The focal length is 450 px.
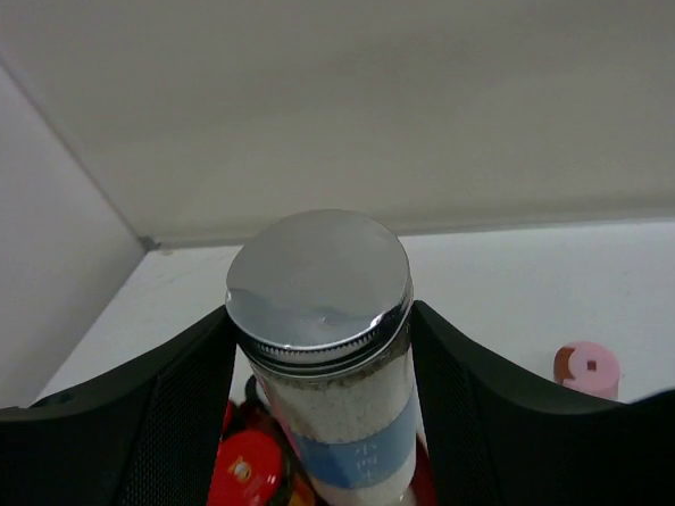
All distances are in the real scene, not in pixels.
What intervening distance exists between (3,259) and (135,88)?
363 mm

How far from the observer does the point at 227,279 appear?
5.44 inches

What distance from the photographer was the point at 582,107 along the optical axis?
519 millimetres

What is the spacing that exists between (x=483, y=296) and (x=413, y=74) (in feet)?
0.952

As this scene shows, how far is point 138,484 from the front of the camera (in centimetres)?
7.7

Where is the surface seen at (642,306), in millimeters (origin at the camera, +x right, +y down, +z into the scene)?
(338, 59, 489)

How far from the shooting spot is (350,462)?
0.159 m

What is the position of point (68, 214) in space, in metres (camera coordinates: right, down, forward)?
(-0.511, -0.074, 0.843)

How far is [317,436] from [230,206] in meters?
0.719

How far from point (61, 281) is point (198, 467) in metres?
0.866

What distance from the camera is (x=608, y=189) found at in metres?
0.583

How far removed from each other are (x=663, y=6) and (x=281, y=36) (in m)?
0.410

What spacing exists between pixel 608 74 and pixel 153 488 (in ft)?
1.885

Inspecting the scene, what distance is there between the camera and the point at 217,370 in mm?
125

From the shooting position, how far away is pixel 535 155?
57.8 cm

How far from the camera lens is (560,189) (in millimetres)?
603

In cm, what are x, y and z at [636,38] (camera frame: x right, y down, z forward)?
(30.8, -22.1, 45.4)

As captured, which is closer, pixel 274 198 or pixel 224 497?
pixel 224 497

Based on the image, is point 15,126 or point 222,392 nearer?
point 222,392

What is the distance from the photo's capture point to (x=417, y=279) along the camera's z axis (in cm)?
62.5

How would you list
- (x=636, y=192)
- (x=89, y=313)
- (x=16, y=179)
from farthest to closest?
(x=89, y=313)
(x=16, y=179)
(x=636, y=192)

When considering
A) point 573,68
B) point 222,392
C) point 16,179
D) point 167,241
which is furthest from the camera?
point 167,241

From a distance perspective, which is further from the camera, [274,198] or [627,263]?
[274,198]
